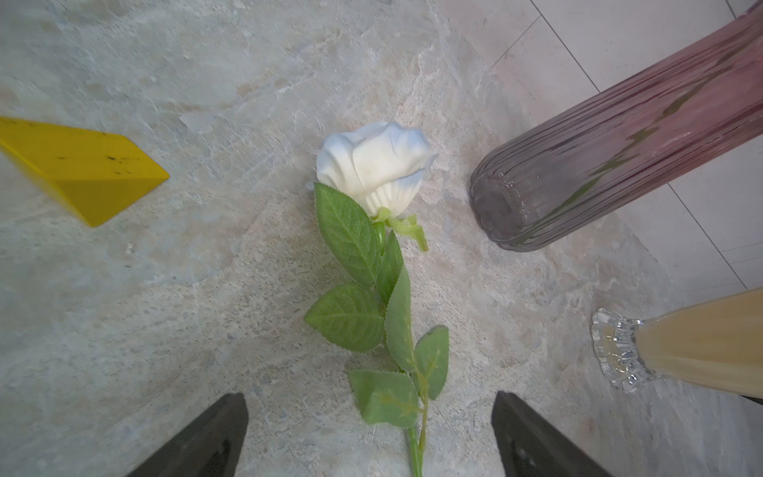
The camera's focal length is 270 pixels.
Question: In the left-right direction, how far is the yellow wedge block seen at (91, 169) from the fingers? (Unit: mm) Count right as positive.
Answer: -109

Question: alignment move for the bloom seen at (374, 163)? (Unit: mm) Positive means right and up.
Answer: (2, 61)

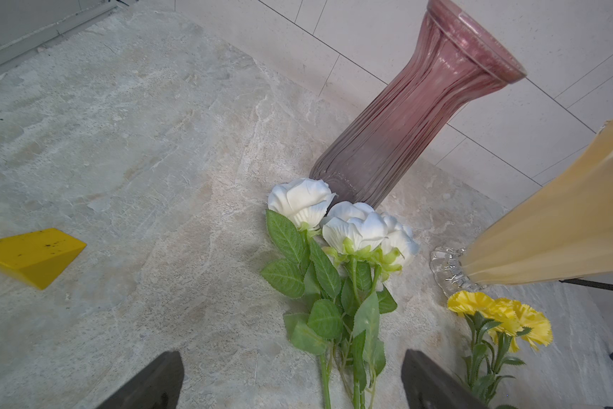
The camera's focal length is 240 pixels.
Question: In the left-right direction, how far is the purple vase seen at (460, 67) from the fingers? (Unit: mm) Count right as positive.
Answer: 134

